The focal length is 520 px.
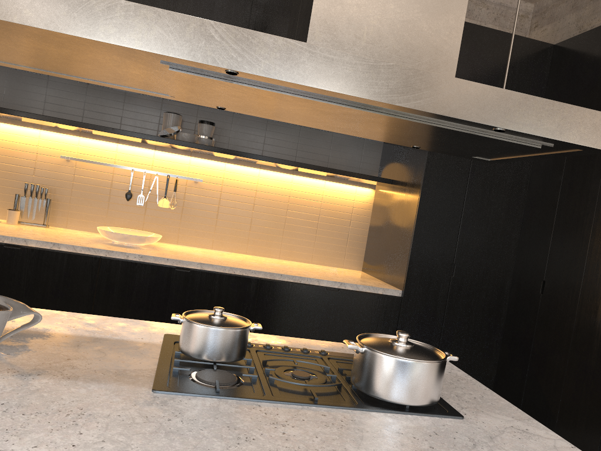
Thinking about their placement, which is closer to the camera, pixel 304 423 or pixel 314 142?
pixel 304 423

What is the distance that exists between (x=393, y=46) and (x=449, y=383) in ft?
3.56

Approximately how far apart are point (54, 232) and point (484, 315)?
338 cm

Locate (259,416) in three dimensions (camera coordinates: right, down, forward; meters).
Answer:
(-0.09, 0.44, 1.19)

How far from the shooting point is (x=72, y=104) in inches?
170

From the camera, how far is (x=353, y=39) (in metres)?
1.22

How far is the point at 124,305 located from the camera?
3.53m

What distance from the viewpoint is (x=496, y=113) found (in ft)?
4.03

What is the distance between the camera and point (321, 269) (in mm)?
4515

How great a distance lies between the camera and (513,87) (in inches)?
158

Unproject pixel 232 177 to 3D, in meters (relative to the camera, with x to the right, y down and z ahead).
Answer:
(-0.60, -0.43, 4.63)

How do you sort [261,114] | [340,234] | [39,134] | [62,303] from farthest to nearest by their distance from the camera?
[340,234] → [39,134] → [62,303] → [261,114]

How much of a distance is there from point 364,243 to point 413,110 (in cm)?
375

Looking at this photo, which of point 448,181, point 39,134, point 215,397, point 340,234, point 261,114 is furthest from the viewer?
point 340,234

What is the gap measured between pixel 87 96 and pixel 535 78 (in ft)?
11.9

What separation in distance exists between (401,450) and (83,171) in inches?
156

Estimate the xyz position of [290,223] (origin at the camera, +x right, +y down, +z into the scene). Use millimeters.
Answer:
(-94, -19, 4757)

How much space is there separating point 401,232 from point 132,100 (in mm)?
2515

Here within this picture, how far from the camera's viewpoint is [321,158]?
15.7 ft

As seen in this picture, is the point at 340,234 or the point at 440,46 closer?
the point at 440,46

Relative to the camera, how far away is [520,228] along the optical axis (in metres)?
4.09

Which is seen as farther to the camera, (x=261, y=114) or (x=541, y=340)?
(x=541, y=340)

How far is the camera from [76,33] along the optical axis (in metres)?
1.04
